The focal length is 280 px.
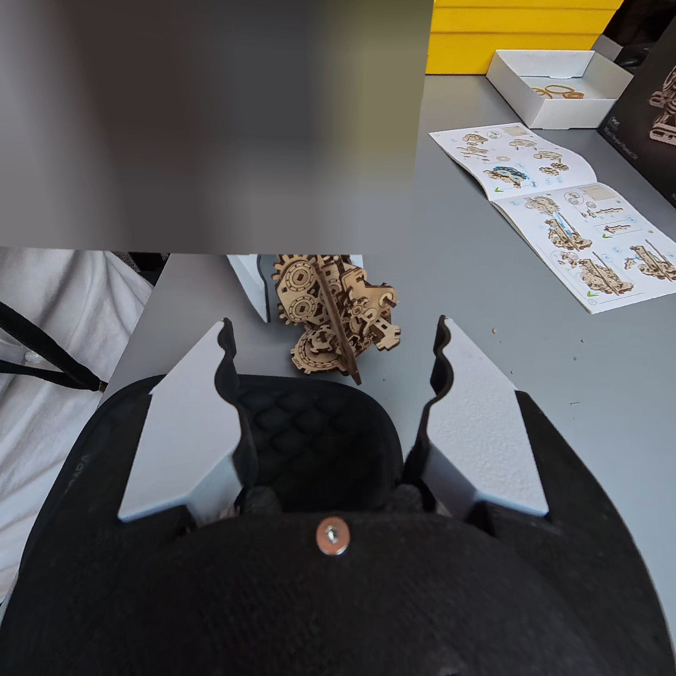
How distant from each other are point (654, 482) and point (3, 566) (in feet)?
1.44

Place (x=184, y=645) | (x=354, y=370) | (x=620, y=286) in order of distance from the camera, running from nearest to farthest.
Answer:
(x=184, y=645)
(x=354, y=370)
(x=620, y=286)

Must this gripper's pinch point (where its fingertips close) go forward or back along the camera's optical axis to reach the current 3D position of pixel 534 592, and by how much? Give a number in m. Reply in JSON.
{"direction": "back", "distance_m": 0.110}

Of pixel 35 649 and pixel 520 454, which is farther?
pixel 520 454

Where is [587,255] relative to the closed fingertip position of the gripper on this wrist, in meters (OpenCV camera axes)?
(0.232, -0.064, 0.109)

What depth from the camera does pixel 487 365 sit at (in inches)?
3.81

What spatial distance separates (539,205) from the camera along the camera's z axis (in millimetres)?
294

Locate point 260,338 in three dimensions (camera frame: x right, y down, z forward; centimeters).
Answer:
(-5.7, 0.0, 21.0)

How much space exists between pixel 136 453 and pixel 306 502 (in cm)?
9.7

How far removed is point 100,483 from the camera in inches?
2.45

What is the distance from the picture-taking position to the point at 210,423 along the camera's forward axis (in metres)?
0.08

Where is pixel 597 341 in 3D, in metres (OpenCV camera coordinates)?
(0.197, 0.003, 0.215)

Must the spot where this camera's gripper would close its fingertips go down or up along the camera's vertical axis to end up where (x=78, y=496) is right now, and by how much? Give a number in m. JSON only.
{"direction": "down", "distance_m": 0.047}

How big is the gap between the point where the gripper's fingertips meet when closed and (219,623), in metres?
0.13

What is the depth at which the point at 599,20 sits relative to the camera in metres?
0.43

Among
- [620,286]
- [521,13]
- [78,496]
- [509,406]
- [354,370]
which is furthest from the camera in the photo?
[521,13]

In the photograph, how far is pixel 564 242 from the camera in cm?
27.0

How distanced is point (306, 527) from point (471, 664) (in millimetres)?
29

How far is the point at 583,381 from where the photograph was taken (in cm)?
19.8

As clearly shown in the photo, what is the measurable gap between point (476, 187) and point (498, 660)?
1.225 feet

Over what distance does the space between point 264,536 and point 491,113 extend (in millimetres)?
560

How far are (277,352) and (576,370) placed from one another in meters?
0.21

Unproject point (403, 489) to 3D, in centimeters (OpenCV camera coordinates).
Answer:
(1.4, 3.2, 6.0)

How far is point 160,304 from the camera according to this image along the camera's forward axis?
22.4 cm

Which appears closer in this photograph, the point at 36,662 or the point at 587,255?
the point at 36,662

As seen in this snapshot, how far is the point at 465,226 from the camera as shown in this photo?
0.28 meters

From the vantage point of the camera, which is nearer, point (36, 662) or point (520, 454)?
point (36, 662)
